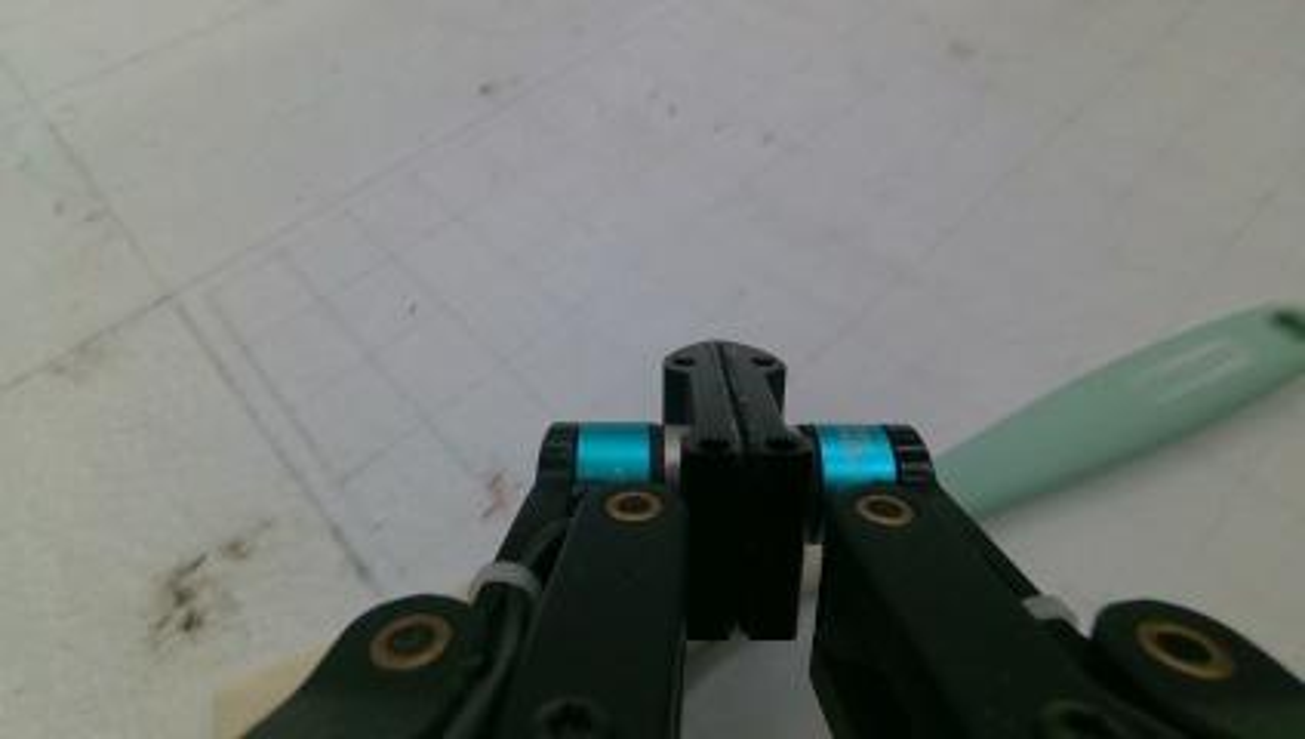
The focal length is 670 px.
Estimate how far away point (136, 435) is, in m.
0.140
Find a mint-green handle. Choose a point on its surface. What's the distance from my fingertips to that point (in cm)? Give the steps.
Where the fingertips would meet: pixel (709, 413), depth ≈ 11.4 cm
Mint-green handle: pixel (1180, 383), depth ≈ 12.9 cm
Ahead = object depth - fingertip depth = 12.9 - 11.4 = 1.5 cm
Right of the fingertips ≈ 9.3 cm
Down from the fingertips ≈ -0.5 cm
Total distance = √(ahead² + right² + down²) = √(1.5² + 9.3² + (-0.5)²) = 9.4 cm
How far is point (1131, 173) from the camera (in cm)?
16.8
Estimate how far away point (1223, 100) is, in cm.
18.3
